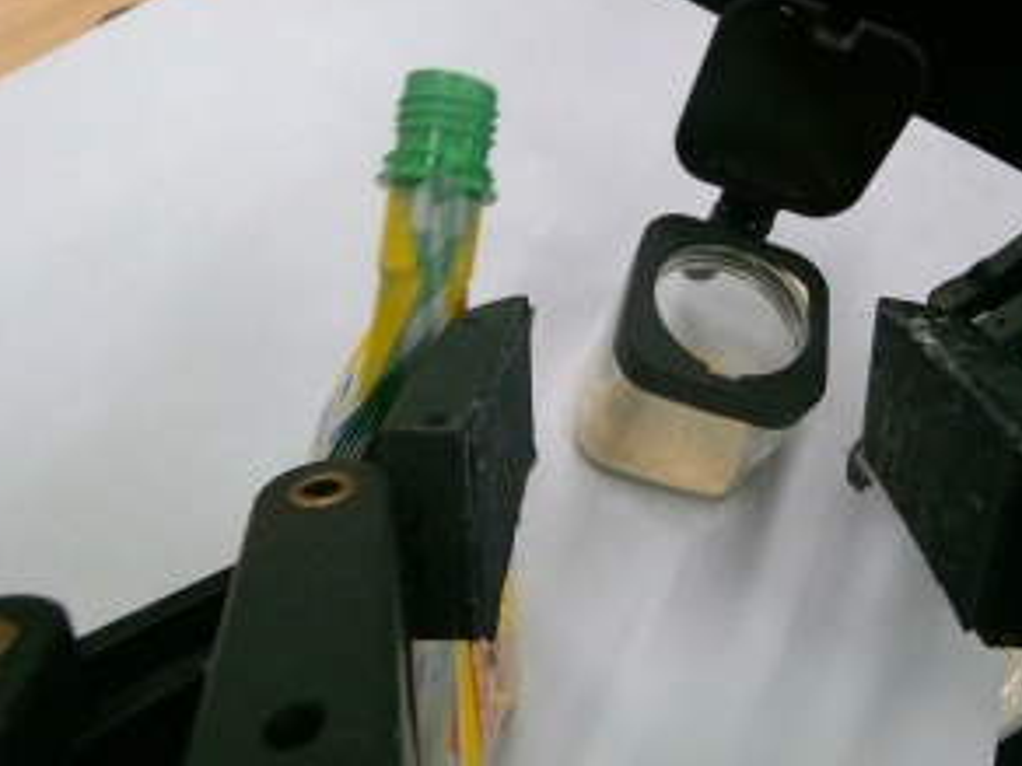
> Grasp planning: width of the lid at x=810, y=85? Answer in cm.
7.1
